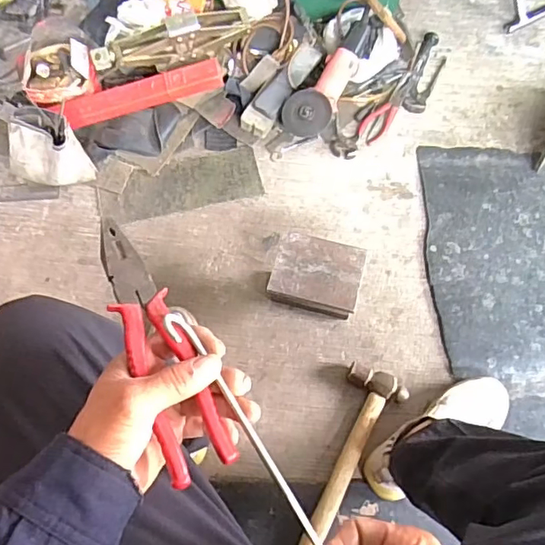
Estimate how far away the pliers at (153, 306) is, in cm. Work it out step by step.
Opposite edges: (101, 243), (188, 472)
Physical span across the view ≈ 17.2 cm
Apparent span = √((188 - 101)² + (472 - 243)²) = 245 px
Focal length ≈ 530 px
Depth = focal length × physical span / apparent span = 530 × 17.2 / 245 = 37.2 cm
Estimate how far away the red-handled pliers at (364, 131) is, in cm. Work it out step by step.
Opposite edges: (333, 154), (398, 106)
Physical span across the view ≈ 16.0 cm
Apparent span = √((398 - 333)² + (154 - 106)²) = 81 px
Depth = focal length × physical span / apparent span = 530 × 16.0 / 81 = 104.7 cm
